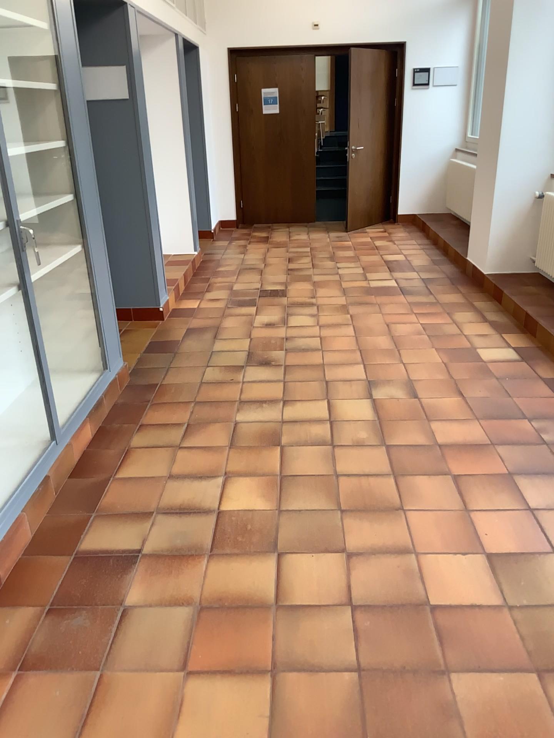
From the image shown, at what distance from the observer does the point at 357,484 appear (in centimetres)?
262

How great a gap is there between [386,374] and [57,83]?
2.34 metres

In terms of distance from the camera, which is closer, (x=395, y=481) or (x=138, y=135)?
(x=395, y=481)

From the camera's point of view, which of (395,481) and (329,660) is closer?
(329,660)

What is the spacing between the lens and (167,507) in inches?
98.7

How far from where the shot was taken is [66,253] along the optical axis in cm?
316

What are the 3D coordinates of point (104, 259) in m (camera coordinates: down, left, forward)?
(-0.56, 0.95, 3.39)

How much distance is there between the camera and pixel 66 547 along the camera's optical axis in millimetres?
2283

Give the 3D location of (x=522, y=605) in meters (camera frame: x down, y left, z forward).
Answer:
(0.78, -0.79, 1.95)

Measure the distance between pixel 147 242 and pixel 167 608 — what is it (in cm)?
318

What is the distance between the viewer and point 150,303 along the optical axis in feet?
15.6

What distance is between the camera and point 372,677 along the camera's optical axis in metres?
1.72

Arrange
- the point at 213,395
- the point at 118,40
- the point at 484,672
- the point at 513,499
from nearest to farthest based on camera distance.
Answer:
the point at 484,672
the point at 513,499
the point at 213,395
the point at 118,40

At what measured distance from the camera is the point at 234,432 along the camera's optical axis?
308 cm

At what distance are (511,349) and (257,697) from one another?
2.98 metres

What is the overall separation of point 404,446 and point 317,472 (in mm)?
469

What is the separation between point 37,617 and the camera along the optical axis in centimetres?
198

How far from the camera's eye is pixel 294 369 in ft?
12.5

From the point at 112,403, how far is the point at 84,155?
1318 millimetres

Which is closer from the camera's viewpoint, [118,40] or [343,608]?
[343,608]

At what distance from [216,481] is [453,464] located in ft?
3.47

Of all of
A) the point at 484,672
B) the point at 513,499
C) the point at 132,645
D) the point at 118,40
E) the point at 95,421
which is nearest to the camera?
the point at 484,672

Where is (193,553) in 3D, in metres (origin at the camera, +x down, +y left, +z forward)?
(0.71, 0.30, 2.24)
